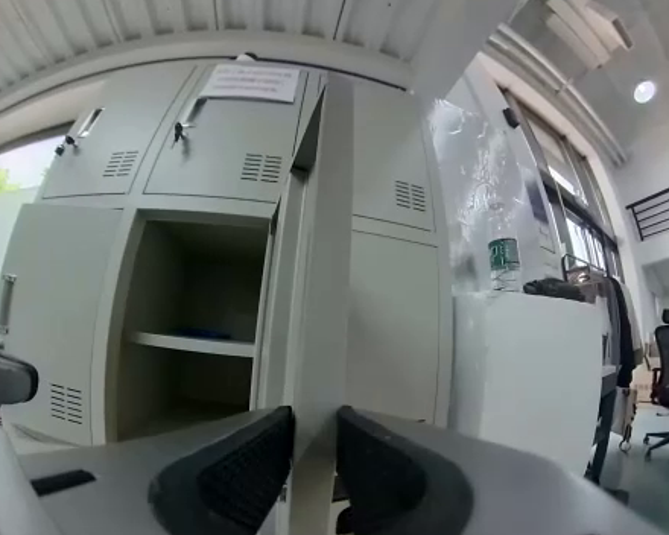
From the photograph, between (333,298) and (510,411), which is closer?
(333,298)

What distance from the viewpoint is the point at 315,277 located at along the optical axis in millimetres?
110

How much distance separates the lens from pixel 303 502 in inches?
3.20

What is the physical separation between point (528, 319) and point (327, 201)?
1.570 ft

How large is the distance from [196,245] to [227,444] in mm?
545

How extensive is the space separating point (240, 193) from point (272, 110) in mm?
226

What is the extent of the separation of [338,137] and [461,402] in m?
0.458

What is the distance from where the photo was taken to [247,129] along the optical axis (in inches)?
16.14

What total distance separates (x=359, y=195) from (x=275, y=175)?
0.155 meters

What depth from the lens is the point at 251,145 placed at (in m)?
0.401

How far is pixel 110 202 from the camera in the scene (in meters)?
0.304

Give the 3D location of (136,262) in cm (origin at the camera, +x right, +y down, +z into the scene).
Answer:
(-34.2, -1.8, 32.0)

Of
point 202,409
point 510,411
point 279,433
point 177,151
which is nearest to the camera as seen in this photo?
point 279,433

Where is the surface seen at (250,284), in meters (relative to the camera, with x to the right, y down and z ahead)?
(-0.270, 0.053, 0.704)

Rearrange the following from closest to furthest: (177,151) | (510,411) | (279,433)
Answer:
(279,433), (510,411), (177,151)

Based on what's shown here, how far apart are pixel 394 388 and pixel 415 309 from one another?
0.453 feet

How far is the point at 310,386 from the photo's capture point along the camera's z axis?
0.320 feet

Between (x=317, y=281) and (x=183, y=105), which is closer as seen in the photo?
(x=317, y=281)

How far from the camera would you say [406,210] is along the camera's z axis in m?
0.440

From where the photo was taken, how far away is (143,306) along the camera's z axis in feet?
1.164

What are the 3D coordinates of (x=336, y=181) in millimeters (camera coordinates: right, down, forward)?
(2, -48, 127)

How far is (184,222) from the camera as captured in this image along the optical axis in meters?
0.360

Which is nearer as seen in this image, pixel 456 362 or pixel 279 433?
pixel 279 433
